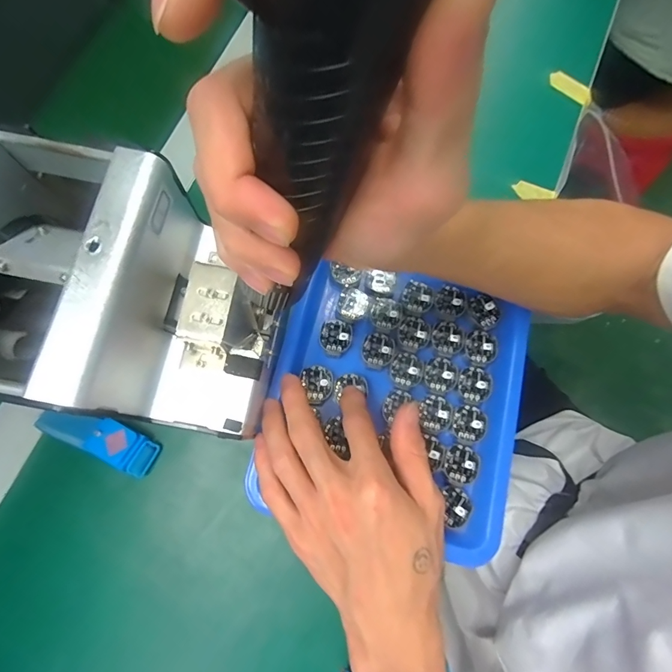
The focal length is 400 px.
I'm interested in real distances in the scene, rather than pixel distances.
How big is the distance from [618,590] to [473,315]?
19.7 centimetres

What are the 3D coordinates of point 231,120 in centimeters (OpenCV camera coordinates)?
(-2.9, -6.0, 11.2)

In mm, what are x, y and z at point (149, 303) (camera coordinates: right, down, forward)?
(-106, -19, 231)

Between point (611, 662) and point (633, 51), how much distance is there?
32.09 inches

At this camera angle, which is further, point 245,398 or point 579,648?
point 579,648

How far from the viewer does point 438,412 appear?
0.30m

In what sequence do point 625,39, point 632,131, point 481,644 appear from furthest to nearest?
1. point 632,131
2. point 625,39
3. point 481,644

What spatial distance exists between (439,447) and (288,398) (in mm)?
117

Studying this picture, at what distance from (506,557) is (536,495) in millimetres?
71

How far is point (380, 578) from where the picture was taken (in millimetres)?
222

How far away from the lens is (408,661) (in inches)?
8.75

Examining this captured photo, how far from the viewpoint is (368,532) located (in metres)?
0.22

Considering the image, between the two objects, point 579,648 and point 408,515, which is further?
point 579,648

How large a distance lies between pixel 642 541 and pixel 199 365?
29.1 cm

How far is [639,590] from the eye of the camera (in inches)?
9.32

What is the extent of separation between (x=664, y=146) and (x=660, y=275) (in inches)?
30.37

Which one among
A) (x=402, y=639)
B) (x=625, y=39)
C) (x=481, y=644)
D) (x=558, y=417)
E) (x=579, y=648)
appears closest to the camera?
(x=402, y=639)

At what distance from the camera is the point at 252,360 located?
0.23 m

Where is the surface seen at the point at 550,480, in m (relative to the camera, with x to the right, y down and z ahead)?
(0.236, 0.159, 0.445)

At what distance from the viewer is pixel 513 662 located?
11.26 inches

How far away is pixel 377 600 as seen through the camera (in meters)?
0.22

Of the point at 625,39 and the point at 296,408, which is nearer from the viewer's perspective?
the point at 296,408

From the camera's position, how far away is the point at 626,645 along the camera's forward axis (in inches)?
8.75
